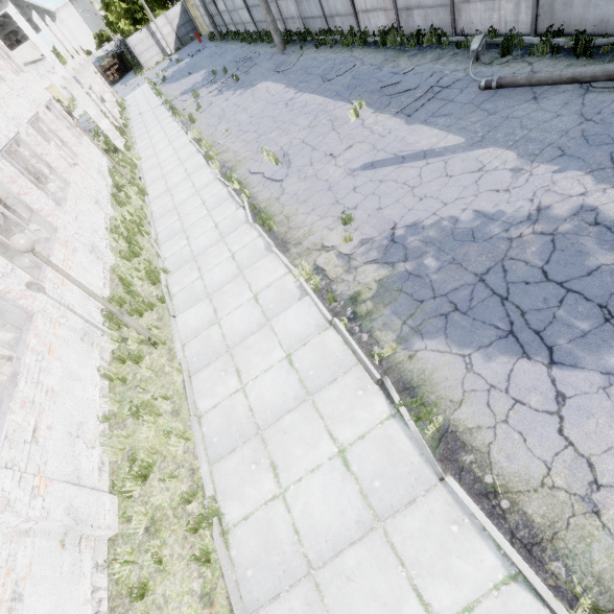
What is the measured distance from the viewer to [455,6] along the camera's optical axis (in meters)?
10.9

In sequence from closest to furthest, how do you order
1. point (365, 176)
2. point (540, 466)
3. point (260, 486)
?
point (540, 466)
point (260, 486)
point (365, 176)

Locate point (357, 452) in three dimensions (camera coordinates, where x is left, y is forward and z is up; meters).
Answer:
(-0.70, 4.67, -2.03)

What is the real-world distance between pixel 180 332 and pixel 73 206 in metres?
8.30

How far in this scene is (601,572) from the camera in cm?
317

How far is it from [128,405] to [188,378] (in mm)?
1482

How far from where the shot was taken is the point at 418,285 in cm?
595

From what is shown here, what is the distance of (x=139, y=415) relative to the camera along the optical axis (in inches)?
259

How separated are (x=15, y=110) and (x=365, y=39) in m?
14.5

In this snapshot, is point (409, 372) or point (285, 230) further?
point (285, 230)

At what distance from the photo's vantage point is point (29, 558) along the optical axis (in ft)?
14.0

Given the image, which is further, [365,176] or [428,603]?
[365,176]

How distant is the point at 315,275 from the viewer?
23.5 ft

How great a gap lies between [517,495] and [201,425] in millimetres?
4806

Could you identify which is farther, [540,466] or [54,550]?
[54,550]

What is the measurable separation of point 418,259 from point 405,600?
16.3ft

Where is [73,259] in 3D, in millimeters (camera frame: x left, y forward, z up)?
(6927, 9801, 1409)

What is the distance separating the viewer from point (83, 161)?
1635 cm

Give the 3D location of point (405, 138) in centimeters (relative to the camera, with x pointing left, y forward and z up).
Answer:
(-264, 897, 451)

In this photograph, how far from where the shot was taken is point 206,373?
6730 millimetres

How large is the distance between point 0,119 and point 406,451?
15799 mm

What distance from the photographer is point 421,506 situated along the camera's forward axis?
4012mm

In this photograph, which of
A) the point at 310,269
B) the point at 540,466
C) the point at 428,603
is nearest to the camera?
the point at 428,603
